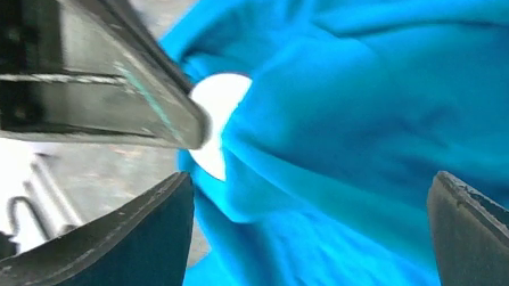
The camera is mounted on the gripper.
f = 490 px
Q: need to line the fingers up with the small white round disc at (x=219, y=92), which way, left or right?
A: left
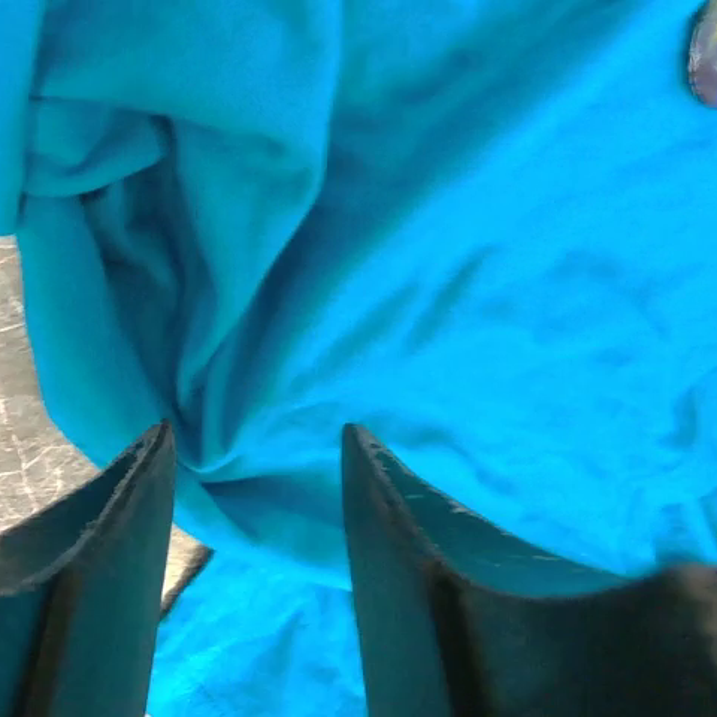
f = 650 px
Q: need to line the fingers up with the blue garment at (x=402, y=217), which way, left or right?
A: right
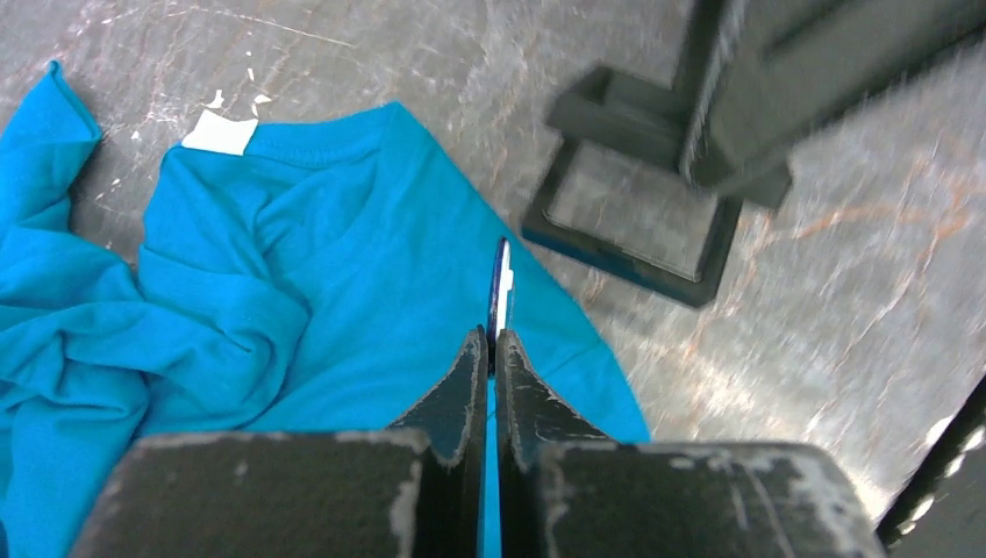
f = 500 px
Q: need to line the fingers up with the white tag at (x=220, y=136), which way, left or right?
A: left
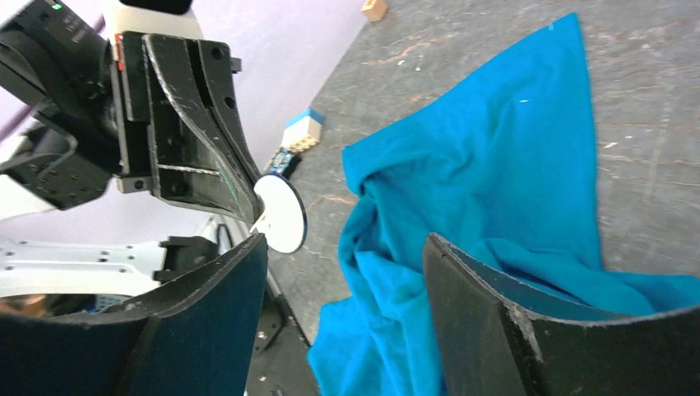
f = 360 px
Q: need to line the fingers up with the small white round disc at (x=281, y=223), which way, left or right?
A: left
